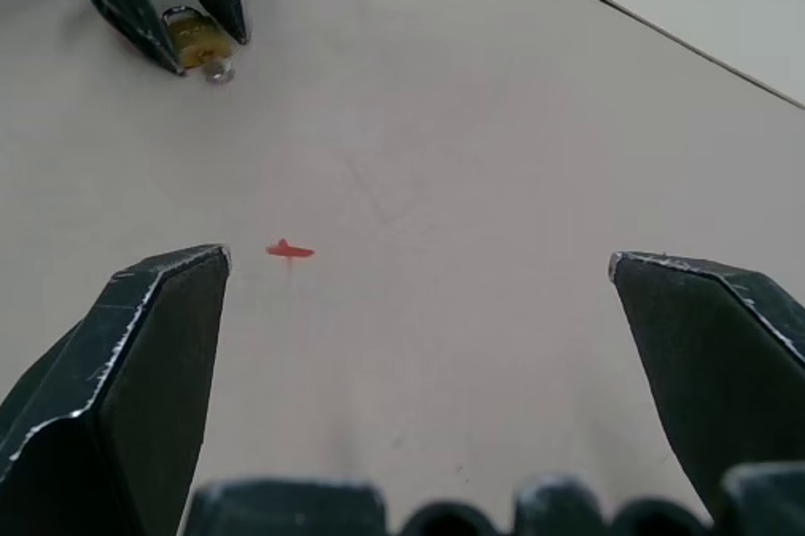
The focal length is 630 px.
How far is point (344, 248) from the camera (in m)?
0.21
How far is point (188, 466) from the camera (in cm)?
7.9
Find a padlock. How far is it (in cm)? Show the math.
Location: (194, 35)
Edges: (177, 53), (226, 35)
Size in the image = sqrt((226 - 177)^2 + (53 - 35)^2) = 52 px
True size: about 2.5 cm
Distance from the camera = focal length * true size / size in the image = 630 * 2.5 / 52 = 30.3 cm
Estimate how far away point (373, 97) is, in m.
0.27
